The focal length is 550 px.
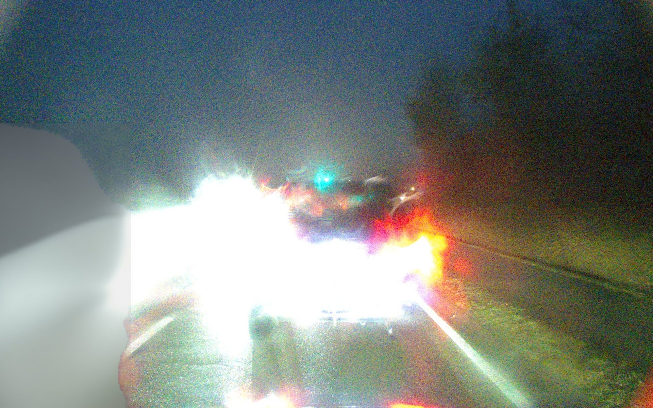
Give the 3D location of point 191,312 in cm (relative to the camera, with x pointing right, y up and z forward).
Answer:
(-190, -144, 743)

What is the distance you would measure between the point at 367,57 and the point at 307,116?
78cm

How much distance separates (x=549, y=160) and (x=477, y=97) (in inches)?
238

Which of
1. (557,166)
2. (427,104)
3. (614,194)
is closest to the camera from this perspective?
(614,194)

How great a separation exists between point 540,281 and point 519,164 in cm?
1567

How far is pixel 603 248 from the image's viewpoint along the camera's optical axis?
1406cm

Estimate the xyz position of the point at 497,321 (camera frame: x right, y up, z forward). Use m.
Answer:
(1.98, -1.37, 6.56)

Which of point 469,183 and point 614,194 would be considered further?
point 469,183

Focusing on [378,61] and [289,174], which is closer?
[378,61]

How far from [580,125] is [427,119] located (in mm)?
19109

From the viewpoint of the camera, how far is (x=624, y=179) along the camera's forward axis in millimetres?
15527

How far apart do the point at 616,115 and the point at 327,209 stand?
13281mm

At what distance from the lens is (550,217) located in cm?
1964

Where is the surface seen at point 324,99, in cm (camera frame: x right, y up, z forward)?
(-7, 91, 519)

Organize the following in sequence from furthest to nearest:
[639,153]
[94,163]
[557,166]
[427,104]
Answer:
[427,104] → [94,163] → [557,166] → [639,153]

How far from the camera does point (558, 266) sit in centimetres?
1391

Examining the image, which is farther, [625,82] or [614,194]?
[614,194]

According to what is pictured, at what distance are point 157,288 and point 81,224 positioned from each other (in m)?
2.39

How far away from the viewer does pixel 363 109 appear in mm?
5243

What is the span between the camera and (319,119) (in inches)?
206

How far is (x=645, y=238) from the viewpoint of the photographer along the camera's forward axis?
43.5 ft

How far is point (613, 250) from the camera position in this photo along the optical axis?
13.7 metres

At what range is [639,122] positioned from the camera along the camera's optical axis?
14999mm
